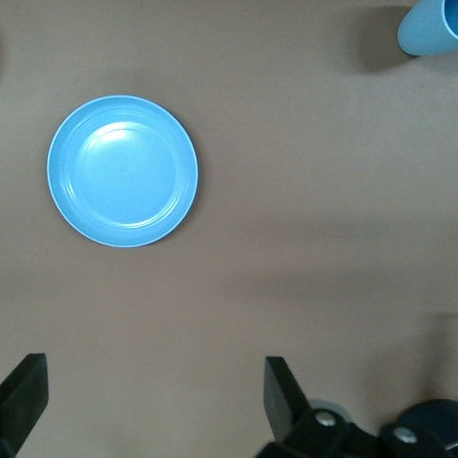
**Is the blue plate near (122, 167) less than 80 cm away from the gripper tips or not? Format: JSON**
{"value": true}

